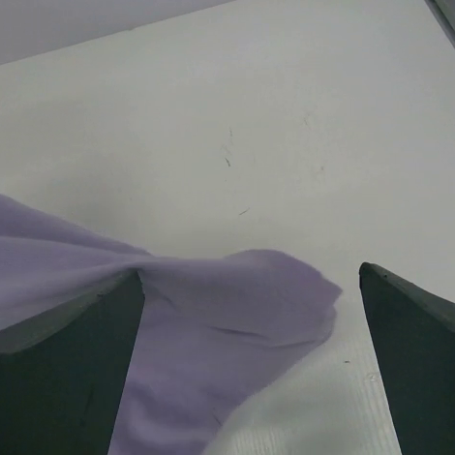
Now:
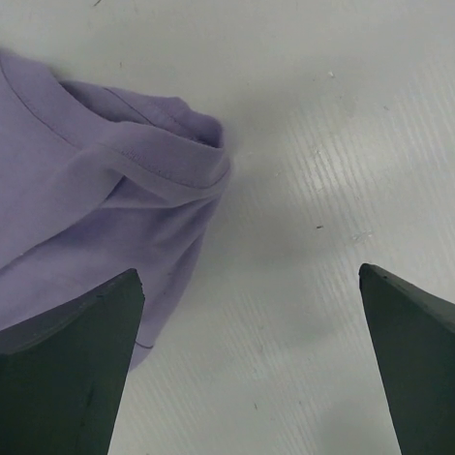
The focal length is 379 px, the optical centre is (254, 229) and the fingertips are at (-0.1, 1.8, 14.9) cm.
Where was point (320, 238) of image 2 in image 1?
[347, 371]
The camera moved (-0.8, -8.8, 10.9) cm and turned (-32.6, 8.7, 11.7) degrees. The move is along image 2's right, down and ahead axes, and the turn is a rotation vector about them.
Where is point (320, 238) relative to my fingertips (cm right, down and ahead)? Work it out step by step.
Same point in image 1: (347, 371)
Lens distortion: small
With the camera's turn undone = (347, 371) rotated by (32.6, -8.7, -11.7) degrees = (288, 134)
Shift in y = 134 - 238 = -104 px
Pixels from centre = 134 - 229 = -95 px
Depth = (focal length × move down - pixels from centre × move ahead) / shift = (379 × (-8.8) - (-95) × 10.9) / (-104) = (-3335.2 - (-1035.5)) / (-104) = -2299.7 / (-104) = 22.1 cm
Right of the camera = (x - centre x) × depth / focal length = (320 - 254) × 22.1 / 379 = 3.8 cm
Down from the camera = (y - centre y) × depth / focal length = (238 - 229) × 22.1 / 379 = 0.5 cm
Offset = (right, down, depth) - fingertips = (3.8, 0.5, 22.1) - (-0.1, 1.8, 14.9) = (3.9, -1.3, 7.2) cm
Would the fingertips close on that exact spot? no
